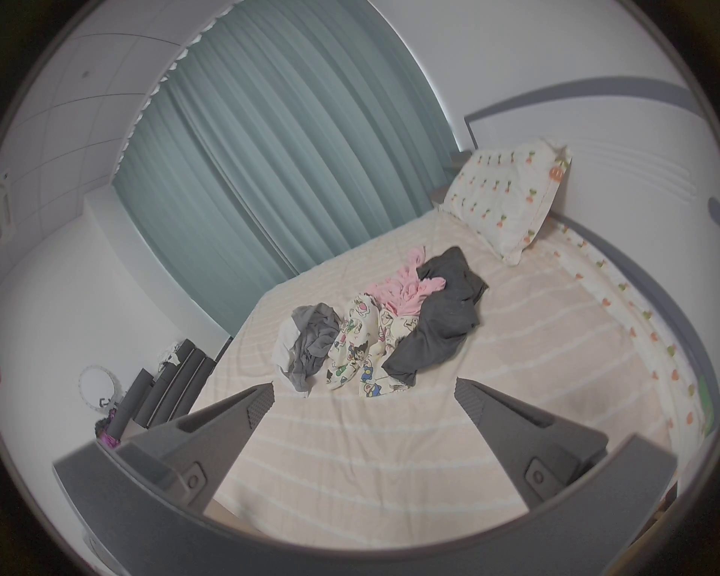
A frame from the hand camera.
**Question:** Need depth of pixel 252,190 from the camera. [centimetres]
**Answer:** 137.0 cm from the camera.

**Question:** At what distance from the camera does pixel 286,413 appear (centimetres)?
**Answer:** About 50.9 cm.

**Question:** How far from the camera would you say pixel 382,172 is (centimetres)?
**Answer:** Somewhere near 127.8 cm.

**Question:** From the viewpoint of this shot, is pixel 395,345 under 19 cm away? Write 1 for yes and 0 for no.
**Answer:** 0

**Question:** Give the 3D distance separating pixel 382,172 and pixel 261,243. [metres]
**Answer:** Straight line: 1.206 m.

